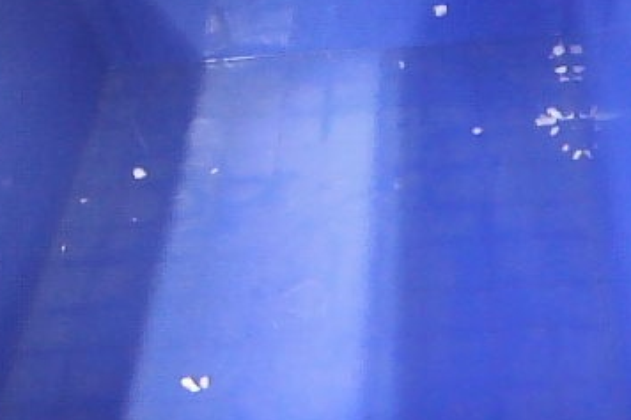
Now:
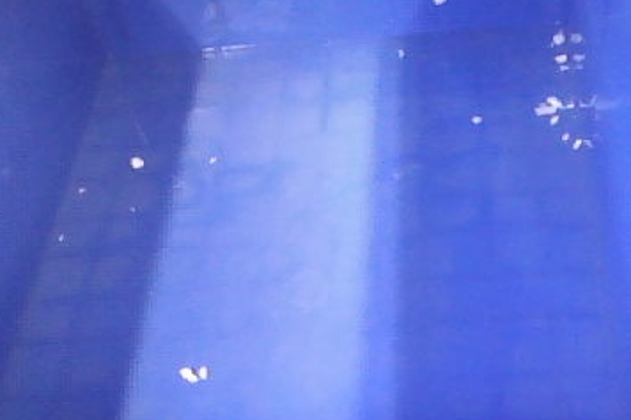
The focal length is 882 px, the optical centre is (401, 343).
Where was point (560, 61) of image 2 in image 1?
[560, 72]
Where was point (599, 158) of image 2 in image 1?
[600, 169]
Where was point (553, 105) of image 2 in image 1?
[553, 116]
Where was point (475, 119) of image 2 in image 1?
[476, 130]
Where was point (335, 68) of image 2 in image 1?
[336, 79]
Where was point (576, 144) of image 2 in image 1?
[576, 154]
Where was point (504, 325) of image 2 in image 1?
[504, 335]
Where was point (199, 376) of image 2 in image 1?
[200, 386]
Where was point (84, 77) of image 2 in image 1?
[86, 88]
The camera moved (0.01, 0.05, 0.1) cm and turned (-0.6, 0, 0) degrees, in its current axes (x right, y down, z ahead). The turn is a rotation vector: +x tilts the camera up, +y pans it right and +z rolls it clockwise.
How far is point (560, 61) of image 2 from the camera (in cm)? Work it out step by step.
Same point in image 1: (560, 72)
Lens distortion: small
Corrected for the turn = (560, 72) rotated by (0.6, 0, 0) degrees = (561, 62)
Disparity in x = 561 − 560 = 1 px, too small to triangulate
Depth ≈ 56.2 cm
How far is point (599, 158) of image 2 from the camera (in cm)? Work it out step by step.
Same point in image 1: (600, 169)
Lens distortion: small
Corrected for the turn = (600, 169) rotated by (0.6, 0, 0) degrees = (600, 159)
Disparity in x = 600 − 599 = 1 px, too small to triangulate
Depth ≈ 50.3 cm
